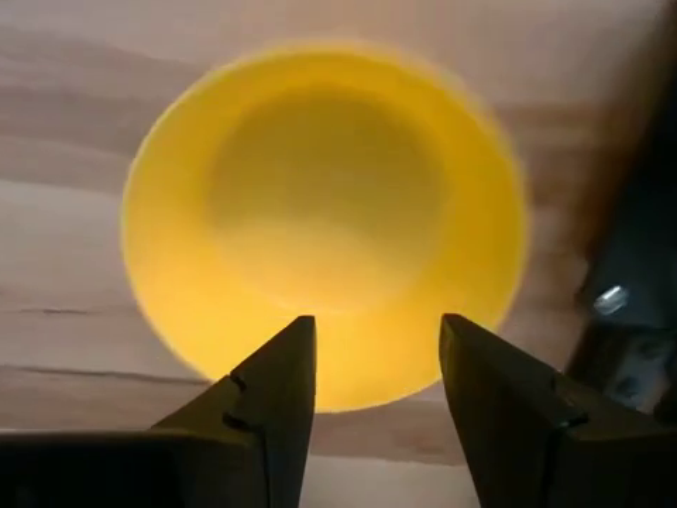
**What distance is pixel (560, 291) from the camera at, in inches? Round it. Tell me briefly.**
Seen from the camera, pixel (560, 291) lies at a depth of 8 inches.

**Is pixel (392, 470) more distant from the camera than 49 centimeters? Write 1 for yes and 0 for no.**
0

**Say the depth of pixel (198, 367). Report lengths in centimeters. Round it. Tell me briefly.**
Pixel (198, 367) sits 16 centimeters from the camera.

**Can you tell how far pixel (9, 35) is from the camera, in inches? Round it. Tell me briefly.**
From the lens, pixel (9, 35) is about 6 inches away.

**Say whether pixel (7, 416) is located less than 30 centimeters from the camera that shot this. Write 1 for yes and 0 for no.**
1

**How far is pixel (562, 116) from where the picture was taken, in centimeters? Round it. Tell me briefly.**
The depth of pixel (562, 116) is 16 centimeters.

